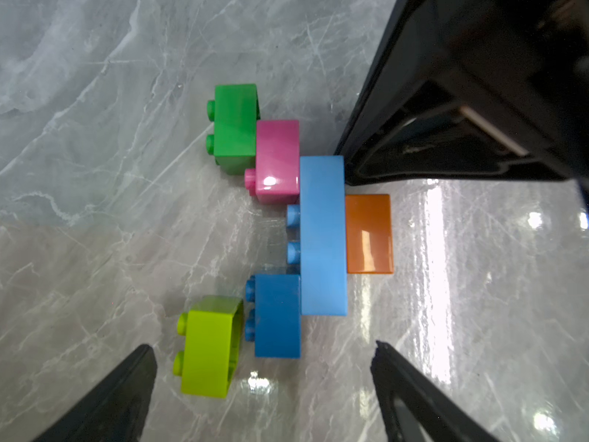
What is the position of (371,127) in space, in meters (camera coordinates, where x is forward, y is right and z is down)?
(0.090, 0.026, -0.031)

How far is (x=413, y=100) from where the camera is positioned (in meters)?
0.073

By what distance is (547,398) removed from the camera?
141mm

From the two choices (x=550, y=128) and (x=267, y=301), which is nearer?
(x=550, y=128)

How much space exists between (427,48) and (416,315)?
120 mm

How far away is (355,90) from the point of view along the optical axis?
148 mm

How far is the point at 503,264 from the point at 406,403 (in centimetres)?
10.2

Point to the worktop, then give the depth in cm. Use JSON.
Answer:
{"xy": [52, 172], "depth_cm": 13.1}

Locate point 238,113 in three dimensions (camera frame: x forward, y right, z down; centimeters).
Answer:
(11.1, -2.6, -4.6)

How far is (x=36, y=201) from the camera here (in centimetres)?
12.9

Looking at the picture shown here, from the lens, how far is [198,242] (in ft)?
0.441

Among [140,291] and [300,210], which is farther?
[140,291]

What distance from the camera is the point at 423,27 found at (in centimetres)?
6.3

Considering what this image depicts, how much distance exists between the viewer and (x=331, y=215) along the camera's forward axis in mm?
108

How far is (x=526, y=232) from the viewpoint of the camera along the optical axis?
14.7cm

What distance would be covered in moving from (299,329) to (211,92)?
0.131 meters

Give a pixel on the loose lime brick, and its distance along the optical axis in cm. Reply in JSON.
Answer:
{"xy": [210, 346], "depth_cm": 10.3}

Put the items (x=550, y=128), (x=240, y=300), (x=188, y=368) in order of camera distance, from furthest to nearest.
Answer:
(x=240, y=300)
(x=188, y=368)
(x=550, y=128)

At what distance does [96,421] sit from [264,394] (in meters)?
0.090
